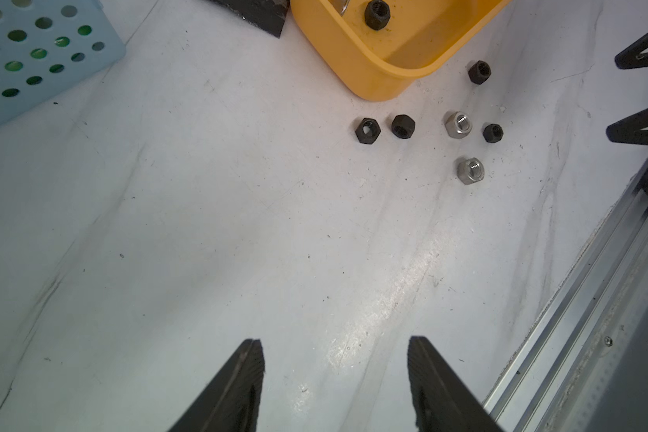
In the gripper's frame, the black nut @ [376, 9]'s up/down displacement from the approach line is 13.0 cm up.
In the gripper's frame, the shallow yellow-orange plastic storage box @ [444, 4]'s up/down displacement from the approach line is 13.9 cm up.
The forward distance from the fingertips along the gripper's axis to the silver nut @ [469, 171] is 19.3 cm.
